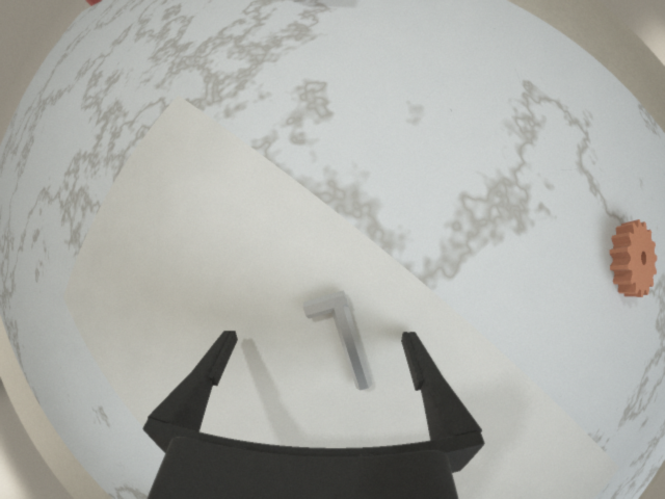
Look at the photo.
In this picture, how far from the camera is the hex key at column 345, row 332? Measure in cm.
=> 11.9cm.
Estimate the distance between the camera and the spot at column 624, row 206. Measure in cm.
=> 11.0cm.
Find the depth of the gear at column 624, row 259. Measure in cm.
=> 9.6cm.
Depth-wise, the spot at column 161, row 64 or the spot at column 261, row 258: which comes first?
=> The spot at column 261, row 258.
